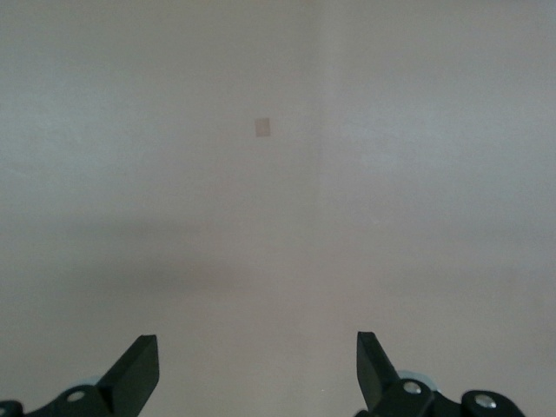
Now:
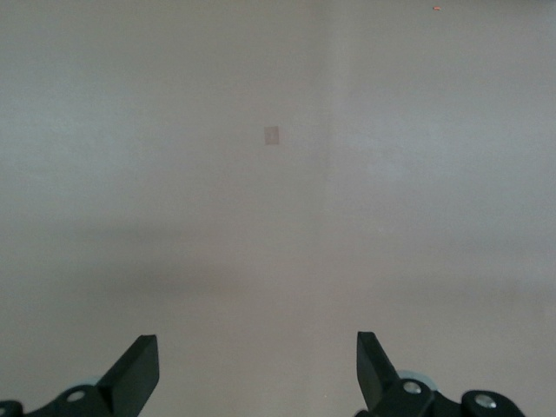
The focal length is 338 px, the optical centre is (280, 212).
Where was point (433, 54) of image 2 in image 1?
[427, 40]
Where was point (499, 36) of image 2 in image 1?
[495, 19]
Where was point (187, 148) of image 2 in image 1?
[176, 143]
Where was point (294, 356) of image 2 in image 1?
[290, 352]
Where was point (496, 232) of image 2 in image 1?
[494, 222]
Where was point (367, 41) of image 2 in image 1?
[358, 28]
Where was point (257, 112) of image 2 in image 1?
[247, 104]
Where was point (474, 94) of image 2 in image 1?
[470, 80]
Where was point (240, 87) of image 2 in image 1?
[229, 78]
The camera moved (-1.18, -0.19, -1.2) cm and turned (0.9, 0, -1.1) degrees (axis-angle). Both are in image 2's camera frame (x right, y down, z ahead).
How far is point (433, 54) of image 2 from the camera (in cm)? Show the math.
In image 1: (427, 40)
Lens distortion: small
Without the rotation = (427, 40) rotated by (-0.9, 0, 1.1) degrees = (429, 49)
Shift in y = 49 − 54 = -5 px, too small to triangulate
Depth ≈ 55.5 cm
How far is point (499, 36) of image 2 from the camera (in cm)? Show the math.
In image 1: (495, 19)
Lens distortion: small
Without the rotation = (495, 19) rotated by (-0.9, 0, 1.1) degrees = (497, 30)
Shift in y = 30 − 36 = -6 px, too small to triangulate
Depth ≈ 55.6 cm
